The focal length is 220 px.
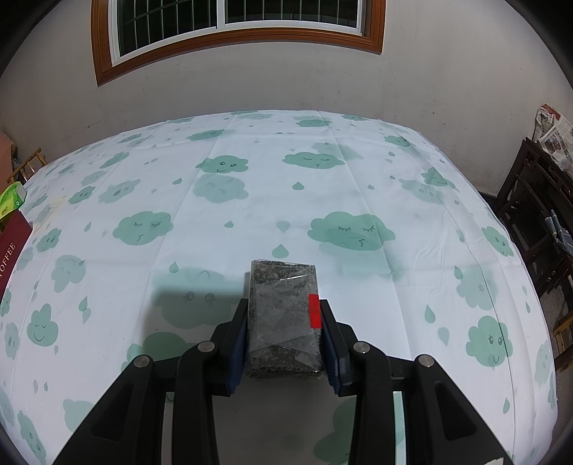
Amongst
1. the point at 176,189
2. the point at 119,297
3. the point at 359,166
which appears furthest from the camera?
the point at 359,166

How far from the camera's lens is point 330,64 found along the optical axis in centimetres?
74.5

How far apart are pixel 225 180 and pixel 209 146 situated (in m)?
0.106

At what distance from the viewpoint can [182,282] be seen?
141mm

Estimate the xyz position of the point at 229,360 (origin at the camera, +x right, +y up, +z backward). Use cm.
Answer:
(-1.8, -4.0, -6.9)

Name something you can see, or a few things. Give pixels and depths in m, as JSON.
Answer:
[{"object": "cloud-print tablecloth", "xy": [287, 200], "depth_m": 0.196}]

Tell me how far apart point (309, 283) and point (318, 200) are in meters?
0.110

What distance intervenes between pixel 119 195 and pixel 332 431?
0.305m

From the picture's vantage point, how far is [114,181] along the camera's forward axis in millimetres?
236

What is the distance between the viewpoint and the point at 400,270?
0.148 m

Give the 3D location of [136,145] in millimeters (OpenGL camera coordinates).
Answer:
(-275, 195, -318)

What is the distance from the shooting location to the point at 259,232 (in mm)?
171

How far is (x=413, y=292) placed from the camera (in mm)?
136

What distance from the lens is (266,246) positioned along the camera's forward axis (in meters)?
0.161

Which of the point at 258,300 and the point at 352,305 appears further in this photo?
the point at 352,305

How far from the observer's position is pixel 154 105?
2.777ft

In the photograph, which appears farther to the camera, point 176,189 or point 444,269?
point 176,189

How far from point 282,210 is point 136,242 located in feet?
0.436
